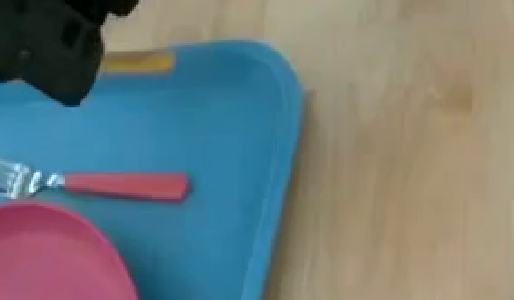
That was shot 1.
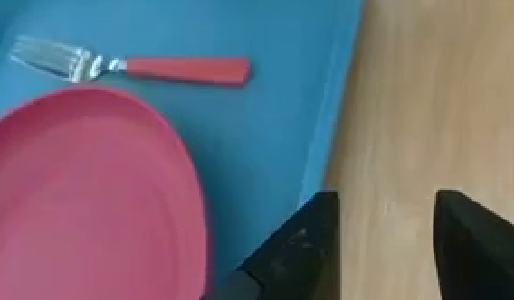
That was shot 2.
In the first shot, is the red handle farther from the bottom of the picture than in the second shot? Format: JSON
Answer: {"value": "no"}
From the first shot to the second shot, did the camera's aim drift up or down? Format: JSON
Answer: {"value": "down"}
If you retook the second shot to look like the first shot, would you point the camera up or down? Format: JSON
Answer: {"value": "up"}
